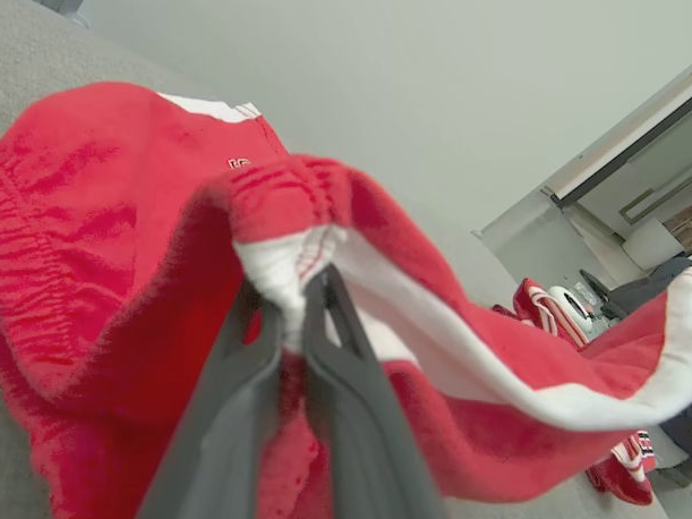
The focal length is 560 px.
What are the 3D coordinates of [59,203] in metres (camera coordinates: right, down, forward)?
(-0.090, -0.018, 0.165)

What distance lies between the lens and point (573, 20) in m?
0.901

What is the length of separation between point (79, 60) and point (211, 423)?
30.7cm

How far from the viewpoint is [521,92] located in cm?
98.5

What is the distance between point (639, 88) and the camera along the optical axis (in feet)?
3.561

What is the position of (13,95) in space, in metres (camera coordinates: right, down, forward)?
(-0.153, -0.076, 0.235)

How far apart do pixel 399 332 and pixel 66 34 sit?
312mm

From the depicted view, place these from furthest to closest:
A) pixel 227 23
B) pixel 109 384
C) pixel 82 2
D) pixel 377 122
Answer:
pixel 377 122
pixel 227 23
pixel 82 2
pixel 109 384

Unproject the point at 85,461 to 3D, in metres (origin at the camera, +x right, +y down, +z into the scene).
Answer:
(-0.068, 0.053, 0.138)

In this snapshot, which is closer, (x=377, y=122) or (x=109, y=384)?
(x=109, y=384)

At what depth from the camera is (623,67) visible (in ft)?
3.371

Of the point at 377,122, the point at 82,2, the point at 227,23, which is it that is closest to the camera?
the point at 82,2

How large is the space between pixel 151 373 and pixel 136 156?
0.373 ft

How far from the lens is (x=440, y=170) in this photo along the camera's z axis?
1.079 meters

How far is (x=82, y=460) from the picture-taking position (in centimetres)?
13.7

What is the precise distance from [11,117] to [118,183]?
8.1cm

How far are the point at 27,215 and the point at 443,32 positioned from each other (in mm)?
783

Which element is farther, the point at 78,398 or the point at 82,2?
the point at 82,2

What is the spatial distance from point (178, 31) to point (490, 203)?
77.4 cm

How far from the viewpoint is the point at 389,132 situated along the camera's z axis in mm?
947

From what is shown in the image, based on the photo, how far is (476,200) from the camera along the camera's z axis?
1.191 meters

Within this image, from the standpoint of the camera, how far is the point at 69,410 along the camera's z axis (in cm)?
14.0
